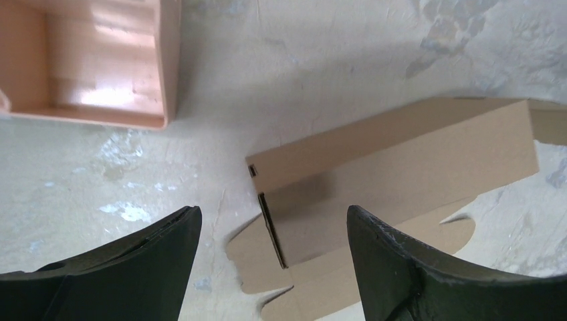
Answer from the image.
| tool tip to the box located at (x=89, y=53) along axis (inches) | 4 |
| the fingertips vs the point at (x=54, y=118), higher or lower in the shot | lower |
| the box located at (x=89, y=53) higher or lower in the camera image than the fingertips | higher |
